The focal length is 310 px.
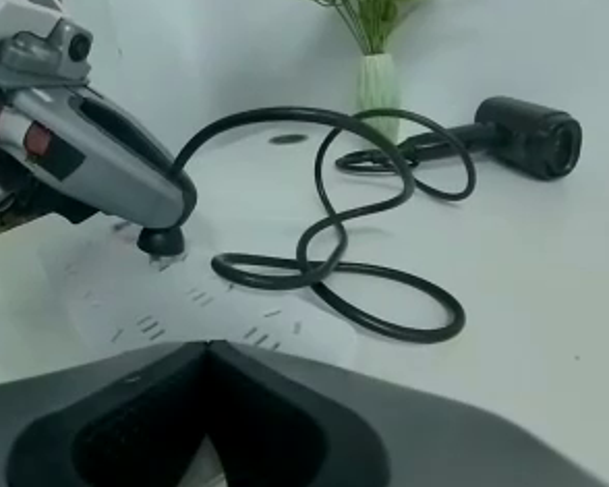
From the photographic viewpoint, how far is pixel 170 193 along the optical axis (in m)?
0.141

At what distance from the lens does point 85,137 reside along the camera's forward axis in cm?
11.1

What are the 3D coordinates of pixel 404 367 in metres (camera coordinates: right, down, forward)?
(0.050, 0.060, 0.155)

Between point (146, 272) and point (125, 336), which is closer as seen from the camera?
point (125, 336)

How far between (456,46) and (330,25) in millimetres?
212

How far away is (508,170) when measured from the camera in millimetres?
352

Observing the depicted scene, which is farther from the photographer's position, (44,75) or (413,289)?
(413,289)

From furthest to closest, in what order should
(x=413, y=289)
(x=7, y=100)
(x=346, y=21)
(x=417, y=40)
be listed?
1. (x=417, y=40)
2. (x=346, y=21)
3. (x=413, y=289)
4. (x=7, y=100)

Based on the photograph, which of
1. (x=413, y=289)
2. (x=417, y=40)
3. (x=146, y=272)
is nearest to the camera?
(x=146, y=272)

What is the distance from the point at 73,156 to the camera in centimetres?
11.1

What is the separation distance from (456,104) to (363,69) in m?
0.171

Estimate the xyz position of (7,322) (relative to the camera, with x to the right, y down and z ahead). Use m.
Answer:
(-0.207, 0.069, 0.162)

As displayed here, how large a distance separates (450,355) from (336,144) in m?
0.380

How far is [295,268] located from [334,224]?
0.067m

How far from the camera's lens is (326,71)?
1.703ft

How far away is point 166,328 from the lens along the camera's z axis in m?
0.142

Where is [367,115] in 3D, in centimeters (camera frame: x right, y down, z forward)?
(5.6, -10.5, 25.3)

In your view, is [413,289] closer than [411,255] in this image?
Yes

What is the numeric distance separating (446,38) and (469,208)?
0.284 meters

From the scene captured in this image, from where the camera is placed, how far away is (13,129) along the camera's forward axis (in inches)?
3.91

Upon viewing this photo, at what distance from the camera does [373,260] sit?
0.749 ft

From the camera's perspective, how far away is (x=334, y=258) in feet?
0.653

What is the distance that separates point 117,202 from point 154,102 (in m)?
0.643
